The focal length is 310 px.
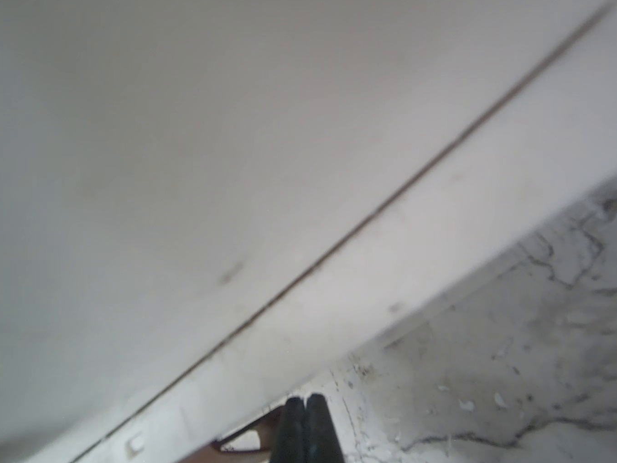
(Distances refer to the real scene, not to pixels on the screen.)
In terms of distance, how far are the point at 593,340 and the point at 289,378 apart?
8.9 centimetres

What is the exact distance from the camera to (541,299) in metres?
0.092

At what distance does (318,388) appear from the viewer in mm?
129

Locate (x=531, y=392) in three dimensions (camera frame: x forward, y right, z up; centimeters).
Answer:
(9.2, 6.4, -4.3)

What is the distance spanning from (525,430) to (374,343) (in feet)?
0.157

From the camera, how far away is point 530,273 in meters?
0.094

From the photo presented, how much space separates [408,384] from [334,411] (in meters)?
0.033

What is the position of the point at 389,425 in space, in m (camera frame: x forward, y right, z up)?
(0.113, 0.029, -0.065)

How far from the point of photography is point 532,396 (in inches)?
3.61

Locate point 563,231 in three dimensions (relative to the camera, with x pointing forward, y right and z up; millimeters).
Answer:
(90, 72, 0)

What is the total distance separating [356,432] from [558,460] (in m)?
0.061

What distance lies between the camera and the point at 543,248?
0.092 metres

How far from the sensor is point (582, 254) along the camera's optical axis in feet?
0.287

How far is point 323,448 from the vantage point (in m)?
0.068

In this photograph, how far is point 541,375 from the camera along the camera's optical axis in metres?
0.091

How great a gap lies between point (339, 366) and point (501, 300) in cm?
6.3

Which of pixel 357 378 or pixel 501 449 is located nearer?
pixel 501 449

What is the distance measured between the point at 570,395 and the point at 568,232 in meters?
0.042

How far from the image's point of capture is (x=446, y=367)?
0.104 meters
